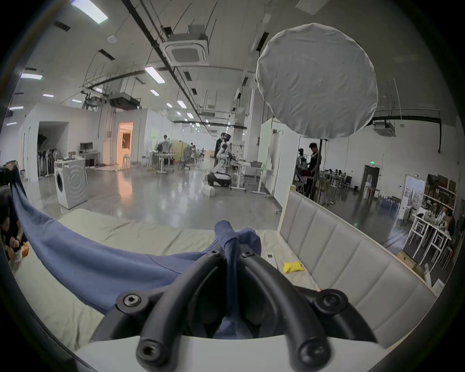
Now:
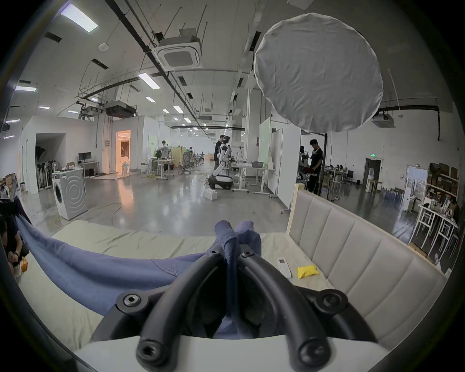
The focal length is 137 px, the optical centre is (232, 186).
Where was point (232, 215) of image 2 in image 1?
[229, 212]
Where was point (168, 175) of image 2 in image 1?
[167, 169]
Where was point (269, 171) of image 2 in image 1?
[268, 171]
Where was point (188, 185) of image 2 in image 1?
[187, 181]
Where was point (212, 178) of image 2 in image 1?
[210, 175]
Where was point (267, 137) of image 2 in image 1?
[267, 138]
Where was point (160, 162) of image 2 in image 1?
[161, 156]
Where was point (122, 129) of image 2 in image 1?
[125, 121]
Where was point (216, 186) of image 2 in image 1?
[214, 183]
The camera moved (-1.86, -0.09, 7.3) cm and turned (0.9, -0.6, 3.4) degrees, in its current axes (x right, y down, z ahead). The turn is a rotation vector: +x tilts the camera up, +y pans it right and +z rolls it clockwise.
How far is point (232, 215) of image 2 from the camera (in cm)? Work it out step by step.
Same point in image 1: (229, 212)
Lens distortion: small
Without the rotation = (229, 212) rotated by (-0.9, 0.6, -3.4) degrees = (232, 214)
Parallax in y = 214 - 215 = -1 px, too small to triangulate
Depth ≈ 237.2 cm
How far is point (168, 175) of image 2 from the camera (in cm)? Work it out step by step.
Same point in image 1: (167, 169)
Lens distortion: too large to triangulate
Depth ≈ 530.2 cm
